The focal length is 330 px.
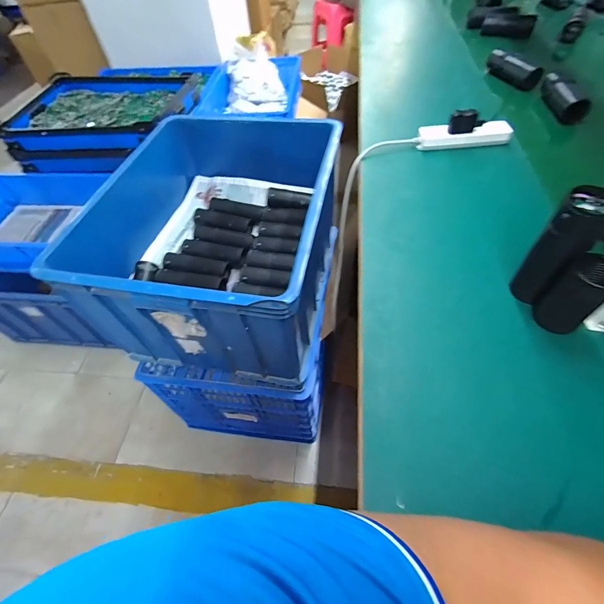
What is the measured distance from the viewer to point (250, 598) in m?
0.119

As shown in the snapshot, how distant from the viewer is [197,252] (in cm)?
83.7

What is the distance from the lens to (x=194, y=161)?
984mm

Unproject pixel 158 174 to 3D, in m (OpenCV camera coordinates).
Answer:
(-0.411, -0.364, 0.941)

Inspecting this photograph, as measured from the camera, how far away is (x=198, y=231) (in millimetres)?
876

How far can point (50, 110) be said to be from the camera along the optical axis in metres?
1.308

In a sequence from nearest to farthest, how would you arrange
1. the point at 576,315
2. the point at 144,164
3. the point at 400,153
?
the point at 576,315 < the point at 400,153 < the point at 144,164

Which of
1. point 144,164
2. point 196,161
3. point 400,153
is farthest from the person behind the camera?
point 196,161

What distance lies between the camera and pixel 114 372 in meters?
1.310

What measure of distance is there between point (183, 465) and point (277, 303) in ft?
2.867

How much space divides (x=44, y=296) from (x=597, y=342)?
58.64 inches

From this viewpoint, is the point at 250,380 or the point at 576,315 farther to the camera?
the point at 250,380

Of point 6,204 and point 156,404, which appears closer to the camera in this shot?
point 156,404

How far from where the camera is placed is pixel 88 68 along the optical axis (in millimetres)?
1968

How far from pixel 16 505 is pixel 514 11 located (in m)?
2.250

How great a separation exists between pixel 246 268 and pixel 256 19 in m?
2.140

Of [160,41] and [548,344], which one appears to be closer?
[548,344]

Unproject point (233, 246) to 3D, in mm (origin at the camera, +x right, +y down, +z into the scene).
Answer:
(-176, -141, 841)

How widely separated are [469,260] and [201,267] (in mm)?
586

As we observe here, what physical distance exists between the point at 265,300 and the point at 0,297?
3.880ft

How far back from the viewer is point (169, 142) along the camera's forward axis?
35.60 inches

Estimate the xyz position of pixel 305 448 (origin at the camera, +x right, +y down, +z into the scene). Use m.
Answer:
(0.012, 0.475, 1.063)

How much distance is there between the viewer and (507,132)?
69.2 cm
